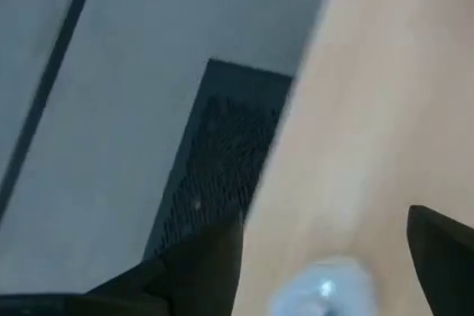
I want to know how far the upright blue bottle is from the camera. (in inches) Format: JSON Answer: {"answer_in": 6.4}
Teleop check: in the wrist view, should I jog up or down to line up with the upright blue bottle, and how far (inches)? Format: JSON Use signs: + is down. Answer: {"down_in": 2.4}
